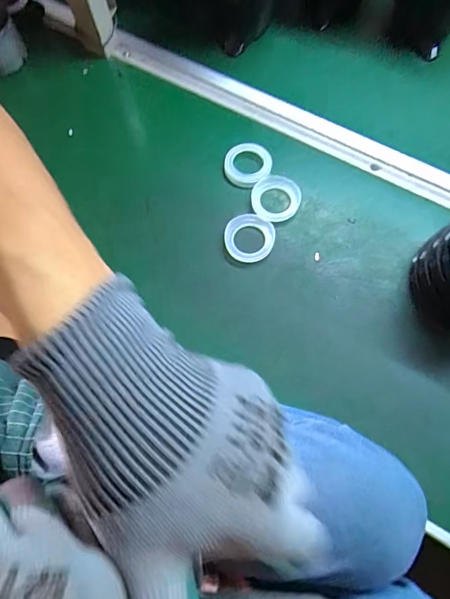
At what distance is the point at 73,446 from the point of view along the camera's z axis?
5.86 inches

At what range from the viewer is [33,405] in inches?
13.97

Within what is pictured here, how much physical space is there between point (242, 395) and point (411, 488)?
180 mm

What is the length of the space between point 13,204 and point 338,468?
24.7 centimetres

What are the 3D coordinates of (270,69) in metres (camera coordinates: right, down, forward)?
(0.071, -0.355, 0.641)

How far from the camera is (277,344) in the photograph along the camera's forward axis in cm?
43.9

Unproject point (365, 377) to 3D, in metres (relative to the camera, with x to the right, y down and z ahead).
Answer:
(0.146, 0.081, 0.433)

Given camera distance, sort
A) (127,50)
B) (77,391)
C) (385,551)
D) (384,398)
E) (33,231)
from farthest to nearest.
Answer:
(127,50), (384,398), (385,551), (33,231), (77,391)

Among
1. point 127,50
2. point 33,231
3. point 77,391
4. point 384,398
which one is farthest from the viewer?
point 127,50

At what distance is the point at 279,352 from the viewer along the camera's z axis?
1.429ft

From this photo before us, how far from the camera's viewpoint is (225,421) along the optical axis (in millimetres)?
172

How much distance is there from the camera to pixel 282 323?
0.45 metres

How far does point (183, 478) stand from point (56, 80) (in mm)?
594

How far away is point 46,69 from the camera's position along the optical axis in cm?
55.6

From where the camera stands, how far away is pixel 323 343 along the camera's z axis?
0.44 metres

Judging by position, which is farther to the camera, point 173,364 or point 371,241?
point 371,241

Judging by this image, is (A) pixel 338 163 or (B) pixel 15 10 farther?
(B) pixel 15 10

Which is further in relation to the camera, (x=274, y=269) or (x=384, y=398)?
(x=274, y=269)

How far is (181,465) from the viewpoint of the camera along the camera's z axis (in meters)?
0.15

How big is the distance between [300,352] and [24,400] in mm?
265

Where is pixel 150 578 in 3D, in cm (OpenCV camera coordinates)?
(-2.7, 10.2, 15.1)

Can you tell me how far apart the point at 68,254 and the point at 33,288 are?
2.2 centimetres

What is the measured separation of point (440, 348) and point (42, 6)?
2.343ft
